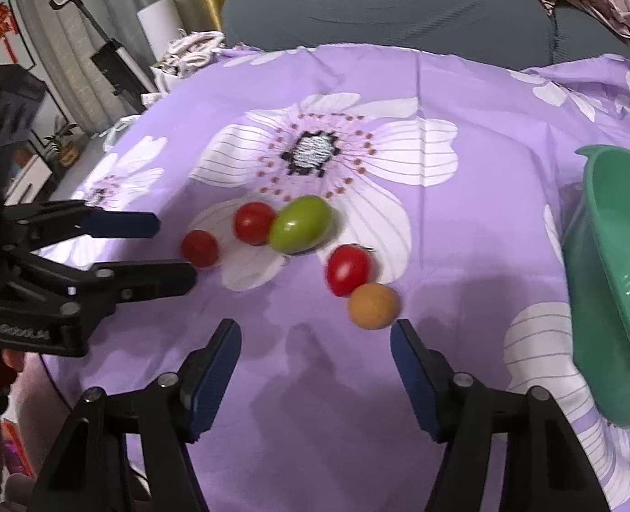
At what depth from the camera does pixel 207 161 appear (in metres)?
0.23

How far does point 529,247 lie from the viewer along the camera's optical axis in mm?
131

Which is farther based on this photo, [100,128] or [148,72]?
[100,128]

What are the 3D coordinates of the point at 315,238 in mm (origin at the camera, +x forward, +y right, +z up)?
(176, 0, 11)

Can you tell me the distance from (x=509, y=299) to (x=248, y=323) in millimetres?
151

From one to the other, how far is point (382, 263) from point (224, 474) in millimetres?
148

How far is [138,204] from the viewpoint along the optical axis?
24.6 cm

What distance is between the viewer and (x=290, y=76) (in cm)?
35.3

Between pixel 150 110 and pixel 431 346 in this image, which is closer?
pixel 431 346

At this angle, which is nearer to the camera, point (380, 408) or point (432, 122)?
point (380, 408)

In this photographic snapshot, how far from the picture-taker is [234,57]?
1.692 ft

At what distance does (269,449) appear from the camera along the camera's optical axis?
111 millimetres

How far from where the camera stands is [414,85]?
284mm

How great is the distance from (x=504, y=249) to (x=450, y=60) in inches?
15.50

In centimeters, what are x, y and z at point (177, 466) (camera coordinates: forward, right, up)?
(4.3, -3.0, -4.6)

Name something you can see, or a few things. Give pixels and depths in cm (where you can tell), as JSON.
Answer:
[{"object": "orange fruit", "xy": [374, 305], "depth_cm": 14.1}, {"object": "tilted green bowl", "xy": [615, 251]}, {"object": "red tomato", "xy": [347, 271], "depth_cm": 15.5}]

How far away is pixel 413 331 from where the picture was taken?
0.10 m

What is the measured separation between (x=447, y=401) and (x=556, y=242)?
0.428 feet
